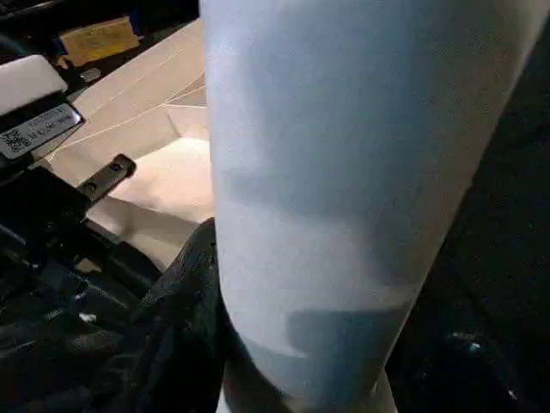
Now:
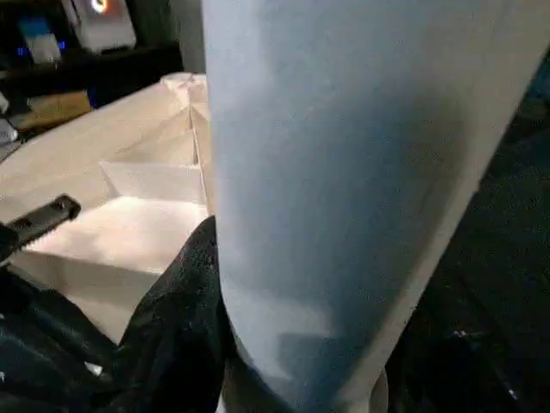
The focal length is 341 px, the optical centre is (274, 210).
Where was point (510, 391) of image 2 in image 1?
on the gripper
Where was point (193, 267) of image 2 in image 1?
on the gripper
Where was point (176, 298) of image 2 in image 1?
on the gripper
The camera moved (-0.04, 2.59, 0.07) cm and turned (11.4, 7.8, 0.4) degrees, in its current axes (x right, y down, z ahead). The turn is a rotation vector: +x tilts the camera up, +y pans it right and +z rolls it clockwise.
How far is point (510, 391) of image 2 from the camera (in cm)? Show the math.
In image 1: it moves with the camera, so can't triangulate
Depth by eye ≈ 5.2 cm
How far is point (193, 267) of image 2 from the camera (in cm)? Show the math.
In image 1: it moves with the camera, so can't triangulate
Depth by eye ≈ 7.2 cm
